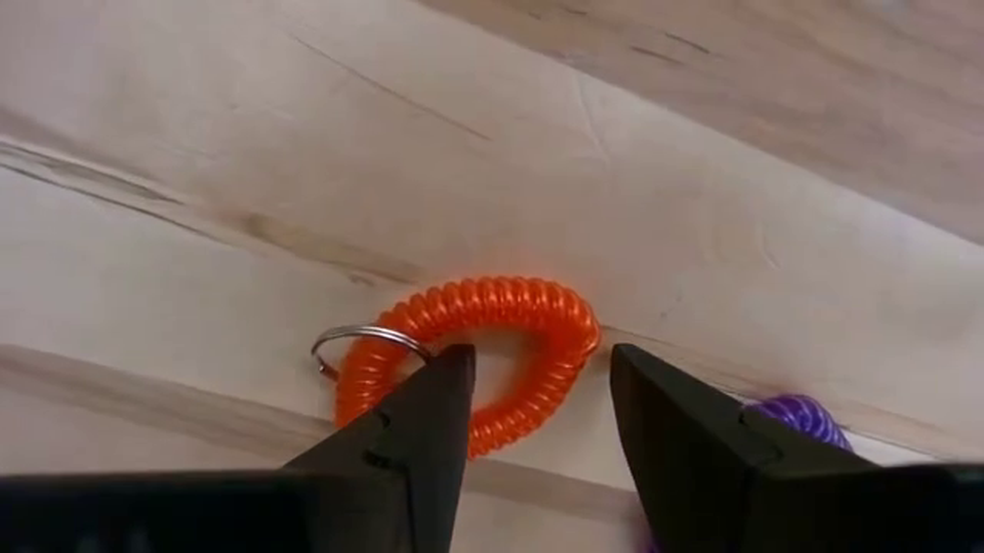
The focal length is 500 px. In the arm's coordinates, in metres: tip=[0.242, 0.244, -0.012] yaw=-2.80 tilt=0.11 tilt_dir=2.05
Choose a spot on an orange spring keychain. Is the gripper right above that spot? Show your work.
Orange spring keychain: at (523, 300)
Where the gripper would land: (545, 363)
Error right in the image ≈ -0.006 m
Error up in the image ≈ 0.019 m
Image right, in the arm's axes = (cos(yaw), sin(yaw)) = (cos(-2.80), sin(-2.80)) = (-0.942, -0.335)
Image up, in the arm's axes = (-sin(yaw), cos(yaw)) = (0.335, -0.942)
Move = error right × image right + error up × image up = -0.006 × (-0.942, -0.335) + 0.019 × (0.335, -0.942) = (0.012, -0.016) m
Goal = tip + move = (0.242, 0.244) + (0.012, -0.016) = (0.254, 0.228) m
Distance to move = √(0.012² + (-0.016)²) = 0.02000 m
Lined up (within 0.02 m)? 0.02000 ≥ 0.02, so no
